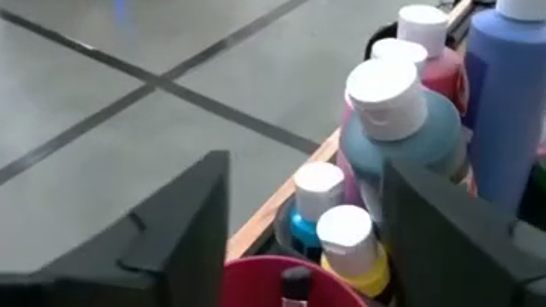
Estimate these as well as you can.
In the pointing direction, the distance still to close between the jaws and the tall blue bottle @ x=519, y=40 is 14.4 centimetres.
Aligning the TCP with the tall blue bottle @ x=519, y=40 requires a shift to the right.
